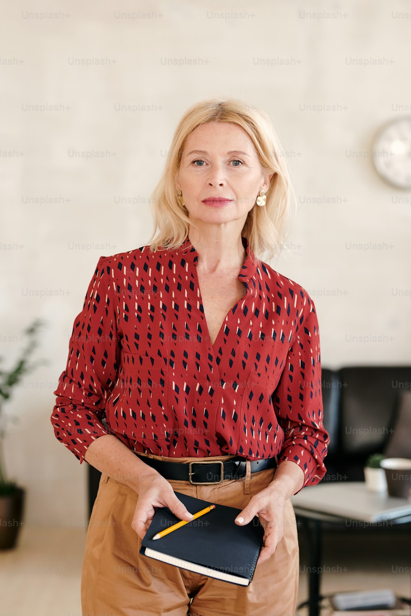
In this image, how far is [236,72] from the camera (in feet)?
12.4

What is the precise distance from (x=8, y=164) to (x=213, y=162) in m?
2.87

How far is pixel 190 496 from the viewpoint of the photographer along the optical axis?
110 centimetres

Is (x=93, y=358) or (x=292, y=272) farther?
(x=292, y=272)

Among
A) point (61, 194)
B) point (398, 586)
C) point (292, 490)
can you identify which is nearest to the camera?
point (292, 490)

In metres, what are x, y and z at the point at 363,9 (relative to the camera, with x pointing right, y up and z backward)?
(0.97, 1.83, -3.76)

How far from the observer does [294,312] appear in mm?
1242

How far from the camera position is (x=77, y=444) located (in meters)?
1.15

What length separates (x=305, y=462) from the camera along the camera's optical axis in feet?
3.98

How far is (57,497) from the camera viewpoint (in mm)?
3807

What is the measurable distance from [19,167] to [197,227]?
278 centimetres

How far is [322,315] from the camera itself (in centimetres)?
386

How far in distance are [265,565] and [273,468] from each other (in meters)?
0.18

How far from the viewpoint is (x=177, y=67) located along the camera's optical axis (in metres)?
3.75

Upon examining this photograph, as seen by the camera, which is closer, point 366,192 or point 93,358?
point 93,358

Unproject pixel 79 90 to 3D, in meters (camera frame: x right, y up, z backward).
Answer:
(-0.76, 1.32, -3.72)

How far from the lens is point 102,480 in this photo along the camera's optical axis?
121 cm

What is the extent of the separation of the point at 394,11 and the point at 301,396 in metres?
3.37

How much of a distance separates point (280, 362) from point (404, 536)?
102 inches

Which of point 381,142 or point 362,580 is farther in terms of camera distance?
point 381,142

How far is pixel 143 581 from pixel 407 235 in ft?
10.6

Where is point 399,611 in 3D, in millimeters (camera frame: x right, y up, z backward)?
(664, -1039, -2090)

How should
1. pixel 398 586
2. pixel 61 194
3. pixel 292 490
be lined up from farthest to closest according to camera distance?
pixel 61 194 > pixel 398 586 > pixel 292 490
